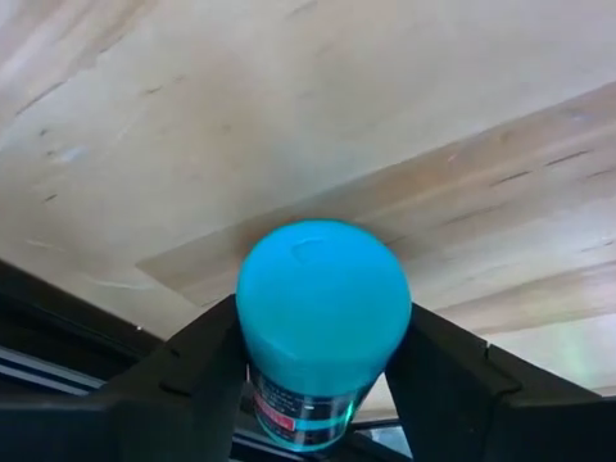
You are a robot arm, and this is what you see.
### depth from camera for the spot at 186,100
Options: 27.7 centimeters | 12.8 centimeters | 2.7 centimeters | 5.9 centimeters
5.9 centimeters

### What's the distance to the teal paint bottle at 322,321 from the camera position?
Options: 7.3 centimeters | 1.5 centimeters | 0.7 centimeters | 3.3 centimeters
7.3 centimeters

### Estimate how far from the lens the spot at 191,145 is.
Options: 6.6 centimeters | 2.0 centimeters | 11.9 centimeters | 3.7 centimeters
6.6 centimeters

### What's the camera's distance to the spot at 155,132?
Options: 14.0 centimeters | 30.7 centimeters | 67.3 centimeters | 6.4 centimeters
6.4 centimeters

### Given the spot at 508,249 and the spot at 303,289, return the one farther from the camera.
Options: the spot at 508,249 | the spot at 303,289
the spot at 508,249

